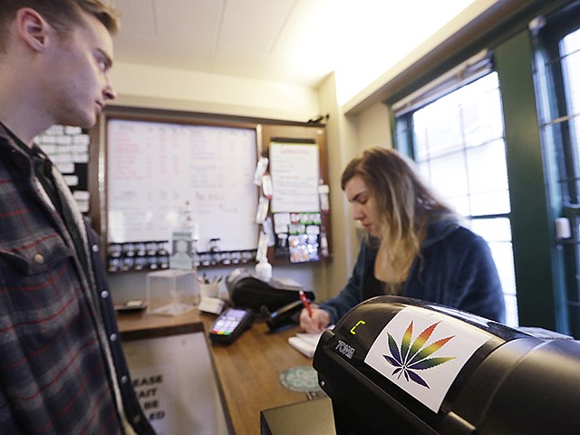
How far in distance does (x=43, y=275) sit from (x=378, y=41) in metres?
1.99

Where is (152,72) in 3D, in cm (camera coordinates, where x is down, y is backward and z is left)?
(-100, -187, 95)

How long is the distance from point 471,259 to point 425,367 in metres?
0.79

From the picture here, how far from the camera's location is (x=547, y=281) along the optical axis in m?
1.05

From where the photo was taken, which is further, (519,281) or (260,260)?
(260,260)

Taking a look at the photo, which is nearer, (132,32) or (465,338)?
(465,338)

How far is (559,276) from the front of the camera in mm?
1049

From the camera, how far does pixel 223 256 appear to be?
1.88m

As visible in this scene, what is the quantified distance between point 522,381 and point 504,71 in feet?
4.42

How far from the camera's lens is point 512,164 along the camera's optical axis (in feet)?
3.73

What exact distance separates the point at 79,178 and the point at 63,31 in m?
1.25

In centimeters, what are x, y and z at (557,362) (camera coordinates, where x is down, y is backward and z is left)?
(11, -22, -21)

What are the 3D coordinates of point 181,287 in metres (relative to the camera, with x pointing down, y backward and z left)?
(0.39, -1.52, 0.61)

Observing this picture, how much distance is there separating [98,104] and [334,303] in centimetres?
110

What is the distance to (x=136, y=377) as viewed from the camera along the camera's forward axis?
130 cm

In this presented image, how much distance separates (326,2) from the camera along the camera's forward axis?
4.59ft

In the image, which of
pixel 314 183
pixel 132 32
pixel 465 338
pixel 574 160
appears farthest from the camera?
pixel 314 183

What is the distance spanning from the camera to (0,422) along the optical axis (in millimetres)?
437

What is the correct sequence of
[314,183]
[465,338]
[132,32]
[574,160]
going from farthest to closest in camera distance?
[314,183] → [132,32] → [574,160] → [465,338]

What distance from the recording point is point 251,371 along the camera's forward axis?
0.72m

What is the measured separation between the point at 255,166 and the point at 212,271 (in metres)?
0.81

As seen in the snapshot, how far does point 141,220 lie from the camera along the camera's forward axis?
1752mm

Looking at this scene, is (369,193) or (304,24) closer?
(369,193)
